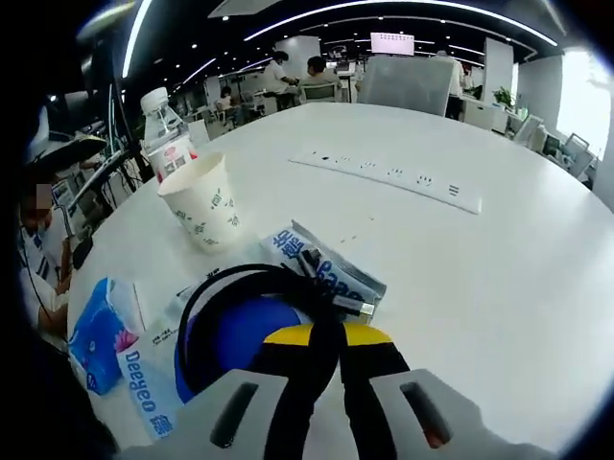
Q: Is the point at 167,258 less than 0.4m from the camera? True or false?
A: true
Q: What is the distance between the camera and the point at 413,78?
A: It's 0.624m away.
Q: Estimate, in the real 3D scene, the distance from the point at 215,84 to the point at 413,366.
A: About 6.169m apart.
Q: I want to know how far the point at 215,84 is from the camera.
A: Its depth is about 3.698m.
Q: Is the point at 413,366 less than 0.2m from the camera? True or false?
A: true
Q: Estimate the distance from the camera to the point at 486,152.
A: Its depth is about 0.337m.
